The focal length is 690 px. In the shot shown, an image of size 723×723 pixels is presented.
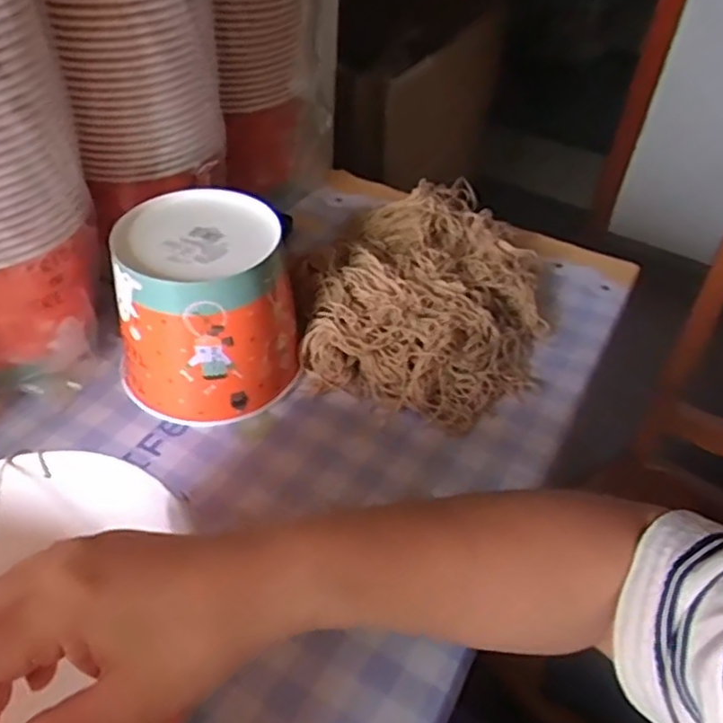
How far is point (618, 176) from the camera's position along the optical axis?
2.14m

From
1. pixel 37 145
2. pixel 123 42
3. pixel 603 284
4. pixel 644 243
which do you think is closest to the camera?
pixel 37 145

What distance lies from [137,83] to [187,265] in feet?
0.53

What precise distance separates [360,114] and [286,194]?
0.49 metres

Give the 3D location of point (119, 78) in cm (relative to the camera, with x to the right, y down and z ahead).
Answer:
(-19.3, -22.6, 54.5)

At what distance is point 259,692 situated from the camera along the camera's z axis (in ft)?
1.38

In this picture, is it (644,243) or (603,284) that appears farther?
(644,243)

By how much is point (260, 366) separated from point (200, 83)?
0.820ft

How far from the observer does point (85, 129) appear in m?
0.56

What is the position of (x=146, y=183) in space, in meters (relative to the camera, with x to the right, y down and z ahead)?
(-0.193, -0.160, 0.615)

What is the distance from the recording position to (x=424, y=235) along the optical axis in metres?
0.71

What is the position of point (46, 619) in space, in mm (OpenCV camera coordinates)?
(-110, 90, 240)

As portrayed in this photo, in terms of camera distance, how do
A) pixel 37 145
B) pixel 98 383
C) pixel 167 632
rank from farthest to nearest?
1. pixel 98 383
2. pixel 37 145
3. pixel 167 632

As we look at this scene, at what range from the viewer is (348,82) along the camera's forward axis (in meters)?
1.22

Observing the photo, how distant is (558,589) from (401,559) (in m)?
0.08

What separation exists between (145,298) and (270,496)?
177mm

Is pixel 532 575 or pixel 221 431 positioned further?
pixel 221 431

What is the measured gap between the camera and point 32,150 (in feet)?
1.56

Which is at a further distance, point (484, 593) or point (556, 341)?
point (556, 341)

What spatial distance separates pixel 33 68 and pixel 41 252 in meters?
0.13

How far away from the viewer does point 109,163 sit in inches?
22.84

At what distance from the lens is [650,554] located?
32.7 cm

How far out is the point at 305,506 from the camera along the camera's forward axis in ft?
1.73
